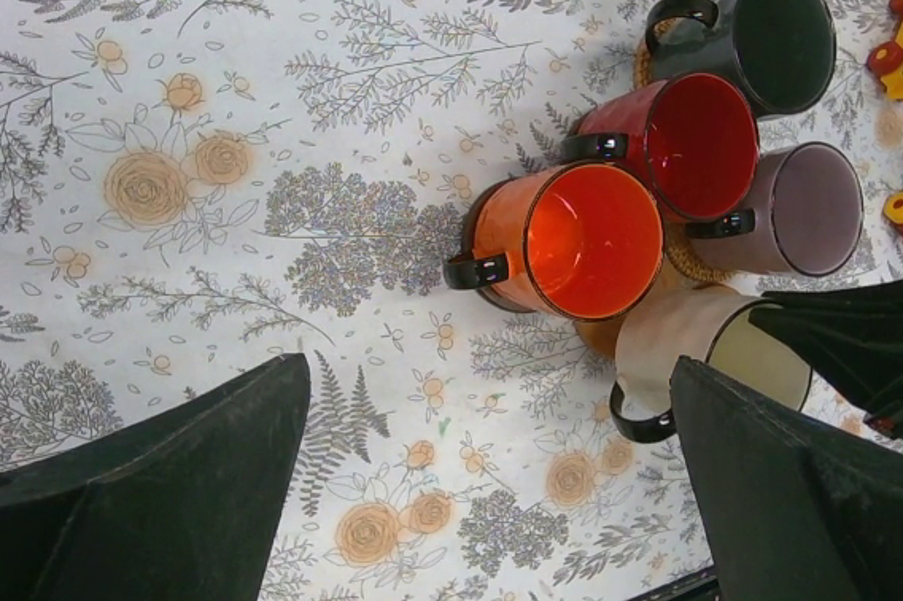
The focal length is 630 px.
(1) Which one are the fingertips closer to: the orange cup at (566, 240) or the dark green cup at (765, 35)? Reply in plain English.
Solution: Pretty sure it's the orange cup.
(2) Along the gripper's forward direction, how far do the fingertips have left to the red cup at (679, 134)? Reply in plain English.
Solution: About 10.9 in.
(3) Tell me which way, left or right, the TCP should go for the red cup at (679, 134). Reply in plain English.
Solution: Right, that's it.
